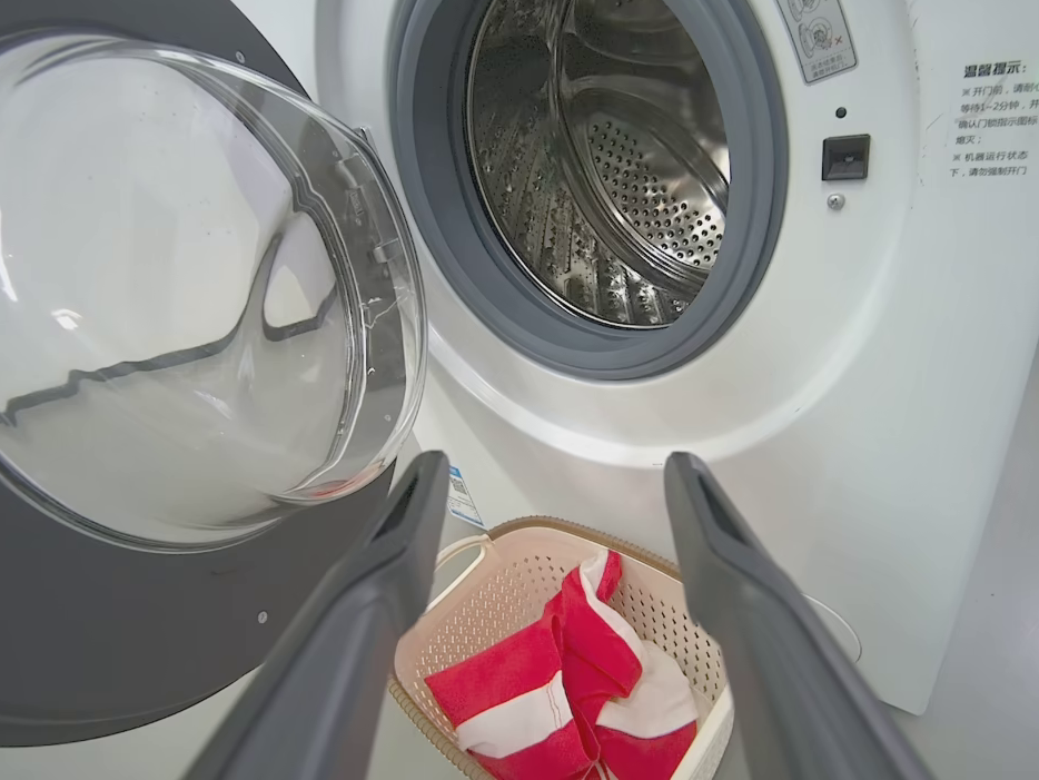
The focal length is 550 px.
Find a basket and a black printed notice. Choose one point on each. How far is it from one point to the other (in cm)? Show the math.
Basket: at (502, 589), depth ≈ 62.1 cm
Black printed notice: at (1001, 110), depth ≈ 22.7 cm
Offset in the image plane ≈ 40.5 cm
Depth offset = 62.1 − 22.7 = 39.4 cm
Distance = √(offset in the image plane² + depth offset²) = √(40.5² + 39.4²) = 56.5 cm
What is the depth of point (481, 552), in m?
0.604
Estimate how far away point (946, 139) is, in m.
0.244
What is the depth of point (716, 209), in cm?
71.5
